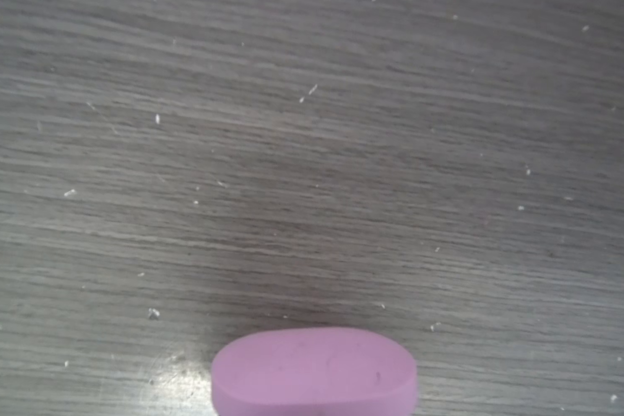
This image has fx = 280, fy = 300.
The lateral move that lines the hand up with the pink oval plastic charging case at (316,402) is 0.7 centimeters to the right.
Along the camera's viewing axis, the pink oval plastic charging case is 6.8 centimeters out.
